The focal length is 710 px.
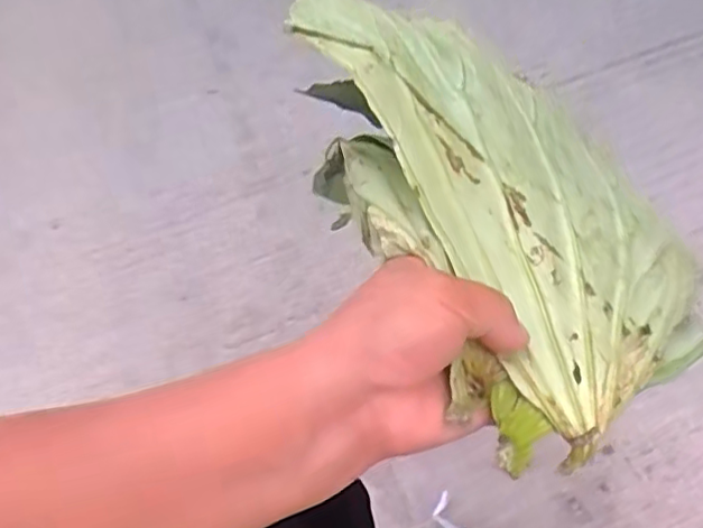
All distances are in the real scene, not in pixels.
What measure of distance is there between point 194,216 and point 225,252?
8.7 cm

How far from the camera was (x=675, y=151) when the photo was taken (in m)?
0.976

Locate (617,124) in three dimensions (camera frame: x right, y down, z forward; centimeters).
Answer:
(37.3, -19.5, 99.5)

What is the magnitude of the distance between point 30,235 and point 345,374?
96.7cm

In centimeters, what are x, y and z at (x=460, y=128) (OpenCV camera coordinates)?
(5.6, -7.0, 36.6)

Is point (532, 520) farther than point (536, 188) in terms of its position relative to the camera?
Yes

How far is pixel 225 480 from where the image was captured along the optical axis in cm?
25.8

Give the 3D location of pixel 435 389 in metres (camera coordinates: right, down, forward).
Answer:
(0.033, 0.050, 0.280)

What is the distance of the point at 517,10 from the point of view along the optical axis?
124.2 cm

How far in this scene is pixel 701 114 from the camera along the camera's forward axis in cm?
103.5

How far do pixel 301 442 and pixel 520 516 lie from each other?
20.79 inches

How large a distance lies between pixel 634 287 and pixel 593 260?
0.026 meters

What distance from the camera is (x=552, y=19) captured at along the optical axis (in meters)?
1.299

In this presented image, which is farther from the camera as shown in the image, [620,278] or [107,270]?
[107,270]

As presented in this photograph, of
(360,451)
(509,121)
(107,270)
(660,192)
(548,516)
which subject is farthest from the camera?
(107,270)

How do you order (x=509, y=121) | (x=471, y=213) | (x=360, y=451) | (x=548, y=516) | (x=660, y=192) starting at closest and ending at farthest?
(x=360, y=451) → (x=471, y=213) → (x=509, y=121) → (x=548, y=516) → (x=660, y=192)

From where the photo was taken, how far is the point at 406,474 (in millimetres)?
718

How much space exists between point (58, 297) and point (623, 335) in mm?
916

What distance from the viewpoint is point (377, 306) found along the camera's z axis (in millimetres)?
272

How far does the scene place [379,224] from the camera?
32.1 centimetres

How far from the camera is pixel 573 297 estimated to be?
33.0cm

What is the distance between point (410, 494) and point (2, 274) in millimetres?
662

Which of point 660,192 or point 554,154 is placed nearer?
point 554,154
